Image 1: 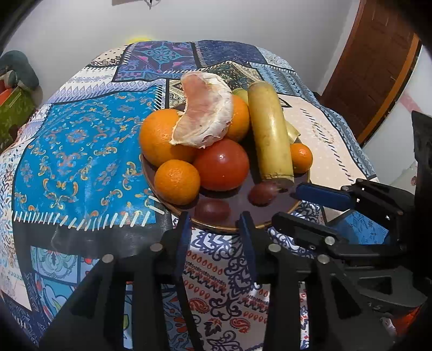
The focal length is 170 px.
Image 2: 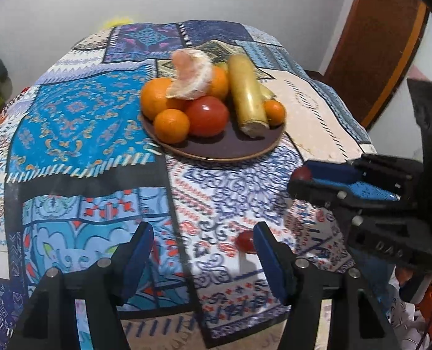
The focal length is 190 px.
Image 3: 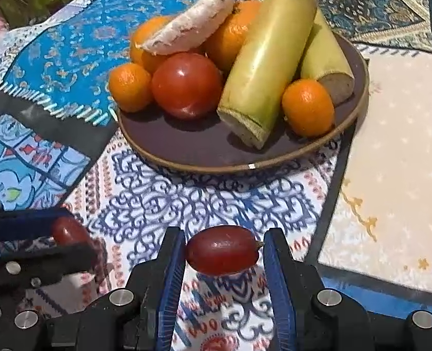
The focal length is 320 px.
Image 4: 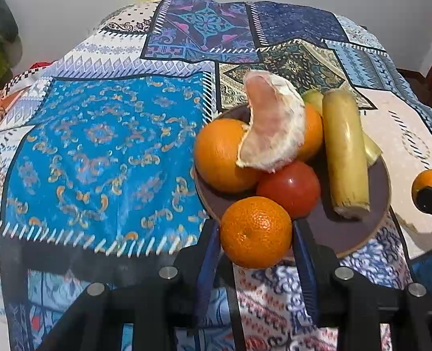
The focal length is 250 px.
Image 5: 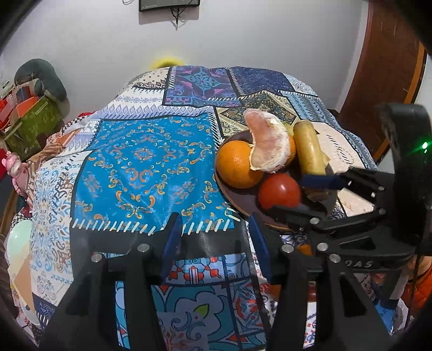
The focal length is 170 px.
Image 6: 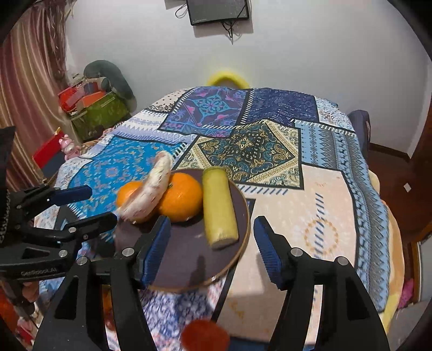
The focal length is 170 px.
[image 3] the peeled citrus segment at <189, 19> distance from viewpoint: 19cm
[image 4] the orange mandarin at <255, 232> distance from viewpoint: 11cm
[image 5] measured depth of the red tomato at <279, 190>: 17cm
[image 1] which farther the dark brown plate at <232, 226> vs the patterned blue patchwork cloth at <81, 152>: the patterned blue patchwork cloth
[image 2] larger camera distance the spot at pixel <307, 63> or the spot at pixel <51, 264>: the spot at pixel <307, 63>
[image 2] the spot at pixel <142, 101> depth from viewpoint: 19cm
